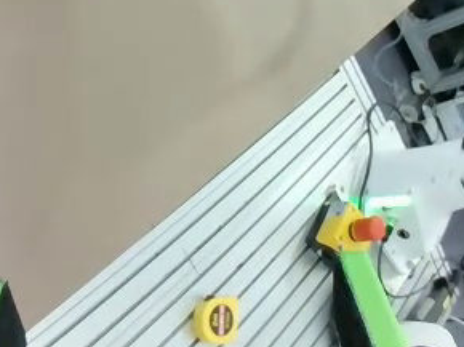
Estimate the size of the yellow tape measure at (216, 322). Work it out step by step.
True size: about 5.8 cm
Edges: (216, 296), (216, 343)
Size in pixels = 343 - 296 = 47 px
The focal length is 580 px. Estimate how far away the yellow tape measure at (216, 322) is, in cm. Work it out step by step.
Depth = focal length * true size / size in pixels = 580 * 5.8 / 47 = 71.6 cm
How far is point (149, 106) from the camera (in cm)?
54.8
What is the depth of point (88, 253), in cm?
47.4
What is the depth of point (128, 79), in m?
0.541
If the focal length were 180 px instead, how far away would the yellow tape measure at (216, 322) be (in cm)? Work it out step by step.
Depth = focal length * true size / size in pixels = 180 * 5.8 / 47 = 22.2 cm
